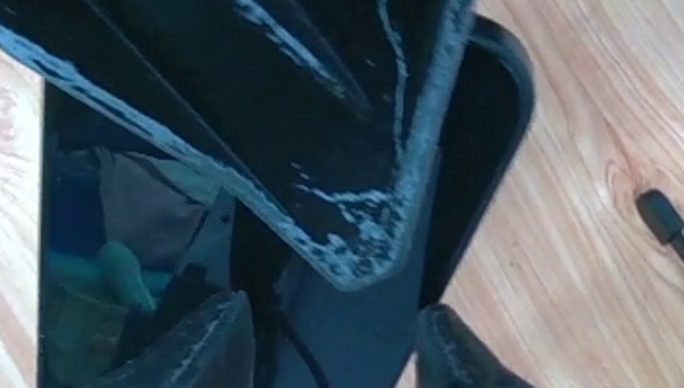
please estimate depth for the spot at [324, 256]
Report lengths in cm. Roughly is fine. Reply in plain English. Looking through the camera, the spot at [324, 256] is about 13 centimeters away.
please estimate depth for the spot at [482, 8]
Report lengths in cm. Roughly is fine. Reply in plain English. Looking through the camera, the spot at [482, 8] is about 34 centimeters away.
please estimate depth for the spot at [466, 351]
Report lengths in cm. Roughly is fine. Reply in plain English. Looking through the camera, the spot at [466, 351] is about 11 centimeters away.
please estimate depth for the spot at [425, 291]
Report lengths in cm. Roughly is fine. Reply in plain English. Looking through the camera, the spot at [425, 291] is about 14 centimeters away.
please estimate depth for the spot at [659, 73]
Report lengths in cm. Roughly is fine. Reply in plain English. Looking through the camera, the spot at [659, 73] is about 35 centimeters away.
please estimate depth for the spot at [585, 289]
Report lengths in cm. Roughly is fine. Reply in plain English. Looking through the camera, the spot at [585, 289] is about 34 centimeters away.
